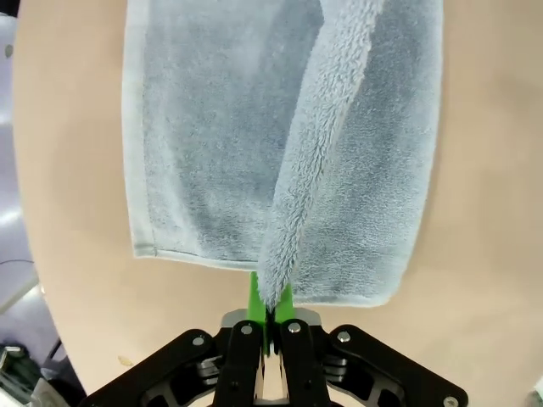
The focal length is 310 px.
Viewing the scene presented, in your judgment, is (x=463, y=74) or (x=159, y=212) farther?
(x=159, y=212)

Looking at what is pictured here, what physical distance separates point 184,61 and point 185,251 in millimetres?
129

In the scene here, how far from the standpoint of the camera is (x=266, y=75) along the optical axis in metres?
0.164

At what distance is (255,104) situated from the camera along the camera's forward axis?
0.560ft

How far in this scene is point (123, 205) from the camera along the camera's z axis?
0.209 metres

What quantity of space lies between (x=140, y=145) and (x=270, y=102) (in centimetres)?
9.1

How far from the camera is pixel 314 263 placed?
0.190m

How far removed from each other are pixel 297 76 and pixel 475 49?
0.114 m

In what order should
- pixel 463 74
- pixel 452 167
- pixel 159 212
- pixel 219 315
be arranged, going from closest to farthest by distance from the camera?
pixel 463 74
pixel 452 167
pixel 159 212
pixel 219 315

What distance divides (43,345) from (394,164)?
9.071 ft

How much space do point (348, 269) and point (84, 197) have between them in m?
0.204

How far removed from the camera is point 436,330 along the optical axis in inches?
8.32

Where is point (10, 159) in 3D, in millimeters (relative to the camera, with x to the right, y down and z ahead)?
(-1464, -277, 1273)

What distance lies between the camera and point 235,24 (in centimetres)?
15.5

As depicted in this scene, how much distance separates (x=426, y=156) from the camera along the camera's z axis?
16.4cm

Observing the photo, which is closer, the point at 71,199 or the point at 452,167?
the point at 452,167

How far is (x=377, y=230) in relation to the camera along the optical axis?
180mm

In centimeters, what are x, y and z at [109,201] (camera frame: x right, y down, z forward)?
(-12.1, -0.6, 21.0)

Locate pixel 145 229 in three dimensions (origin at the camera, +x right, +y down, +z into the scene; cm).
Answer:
(-9.1, 1.5, 21.3)

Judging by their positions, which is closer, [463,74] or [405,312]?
[463,74]

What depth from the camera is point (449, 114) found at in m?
0.156

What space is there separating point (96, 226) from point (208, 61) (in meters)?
0.155

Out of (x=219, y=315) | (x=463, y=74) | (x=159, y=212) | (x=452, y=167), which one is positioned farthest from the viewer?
(x=219, y=315)
